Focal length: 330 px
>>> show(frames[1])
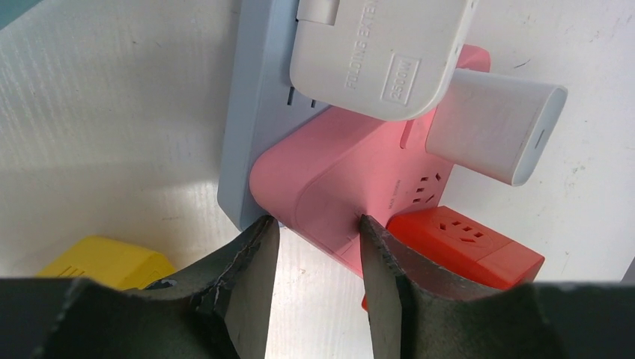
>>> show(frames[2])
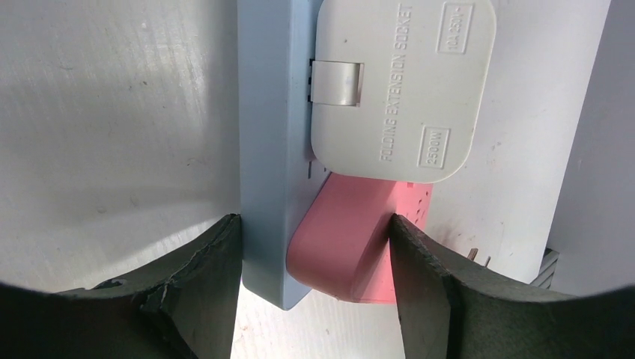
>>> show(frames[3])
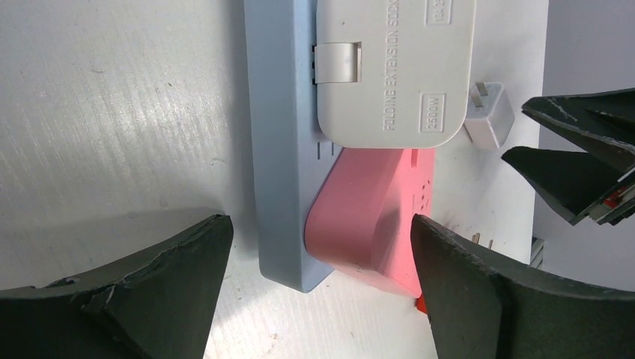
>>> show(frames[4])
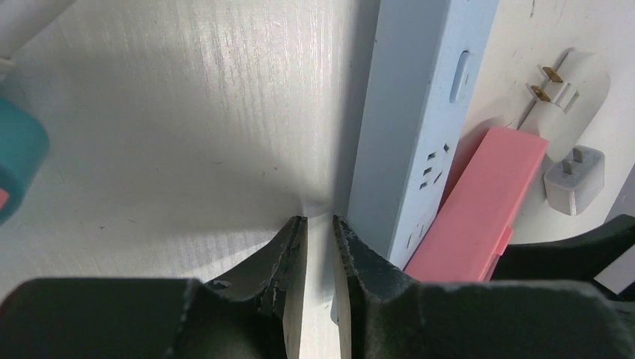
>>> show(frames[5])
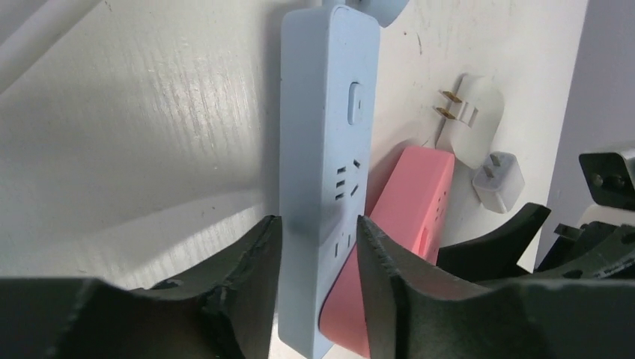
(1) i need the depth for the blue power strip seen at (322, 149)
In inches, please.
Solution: ~5.4 inches
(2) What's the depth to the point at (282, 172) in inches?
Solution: ~5.9 inches
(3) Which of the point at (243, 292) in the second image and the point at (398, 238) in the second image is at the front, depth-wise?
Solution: the point at (398, 238) in the second image
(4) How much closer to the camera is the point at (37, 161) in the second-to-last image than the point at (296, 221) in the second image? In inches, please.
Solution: 1.8 inches
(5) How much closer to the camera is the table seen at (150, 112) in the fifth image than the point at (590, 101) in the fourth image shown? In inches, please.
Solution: 3.1 inches
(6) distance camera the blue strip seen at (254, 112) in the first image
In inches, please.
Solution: ~5.3 inches
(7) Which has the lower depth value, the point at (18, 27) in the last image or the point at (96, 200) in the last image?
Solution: the point at (18, 27) in the last image
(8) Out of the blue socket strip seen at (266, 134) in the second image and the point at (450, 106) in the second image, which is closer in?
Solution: the point at (450, 106) in the second image
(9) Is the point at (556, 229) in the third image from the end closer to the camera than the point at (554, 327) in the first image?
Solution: no
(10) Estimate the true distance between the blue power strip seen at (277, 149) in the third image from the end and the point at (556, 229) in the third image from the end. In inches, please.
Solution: ~19.7 inches
